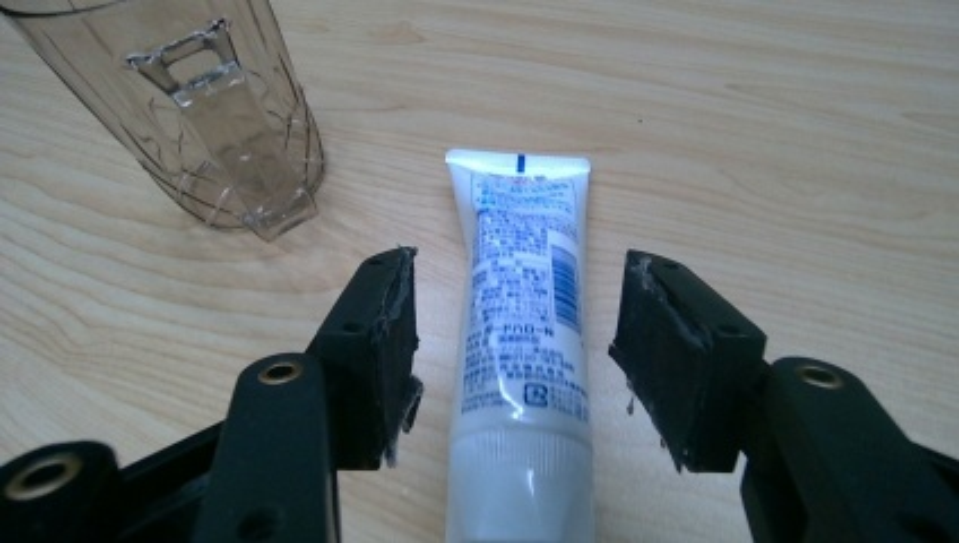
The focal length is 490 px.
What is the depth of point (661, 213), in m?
0.203
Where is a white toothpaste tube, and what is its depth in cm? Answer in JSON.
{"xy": [521, 440], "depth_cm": 11.8}
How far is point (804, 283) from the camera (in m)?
0.178
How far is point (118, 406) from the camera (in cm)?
17.7
